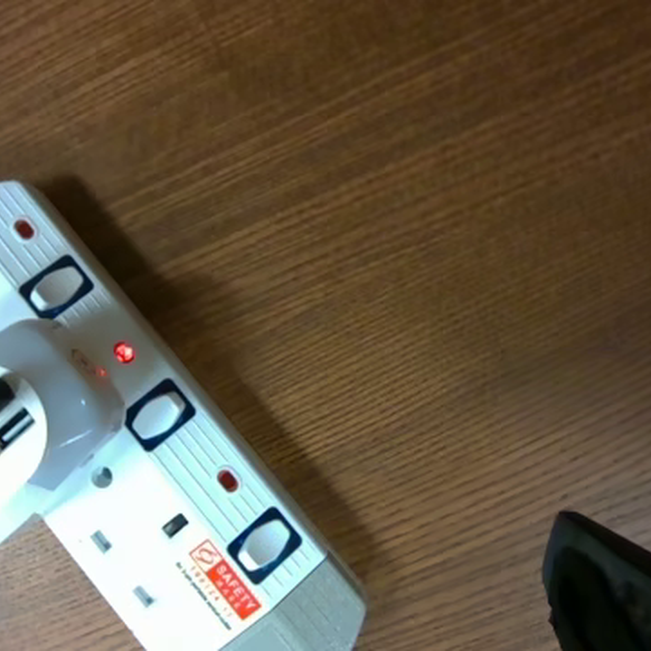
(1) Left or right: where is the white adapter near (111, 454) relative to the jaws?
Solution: left
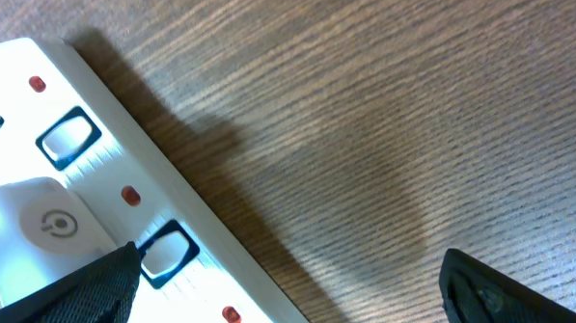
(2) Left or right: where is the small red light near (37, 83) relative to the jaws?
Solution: left
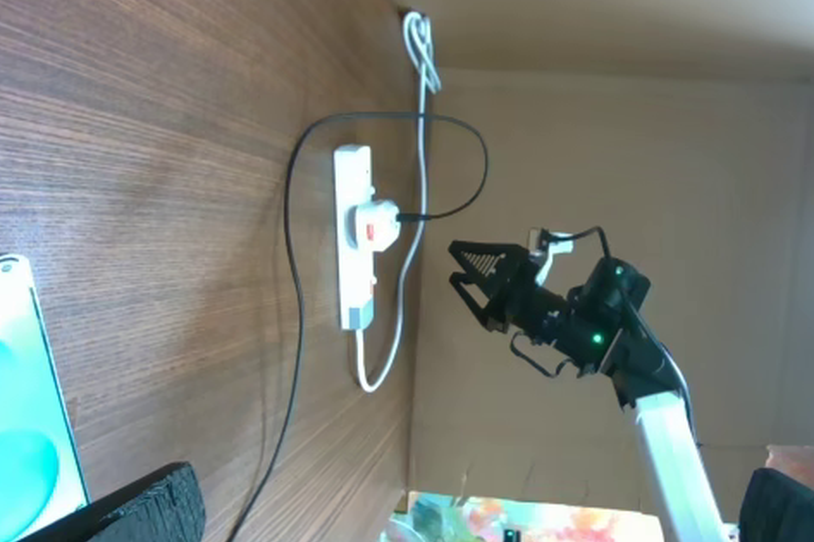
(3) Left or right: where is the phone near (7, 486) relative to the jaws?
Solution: left
